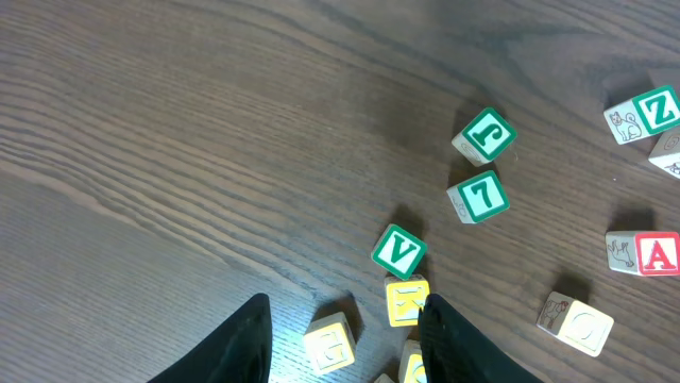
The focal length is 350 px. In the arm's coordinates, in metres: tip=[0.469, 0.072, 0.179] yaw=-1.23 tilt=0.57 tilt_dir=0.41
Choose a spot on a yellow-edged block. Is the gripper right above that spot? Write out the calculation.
Yellow-edged block: pixel (407, 293)
Where the gripper would land: (349, 259)
Gap right in the image ≈ 0.041 m
Gap up in the image ≈ -0.021 m
Image right, in the arm's axes = (cos(yaw), sin(yaw)) = (cos(-1.23), sin(-1.23)) = (0.334, -0.942)
Image up, in the arm's axes = (-sin(yaw), cos(yaw)) = (0.942, 0.334)
Move = gap right × image right + gap up × image up = 0.041 × (0.334, -0.942) + (-0.021) × (0.942, 0.334) = (-0.006, -0.046) m
New position = tip + move = (0.469, 0.072) + (-0.006, -0.046) = (0.463, 0.026) m
Distance to move = √((-0.006)² + (-0.046)²) = 0.046 m
Lined up (within 0.02 m)? 0.046 ≥ 0.02, so no
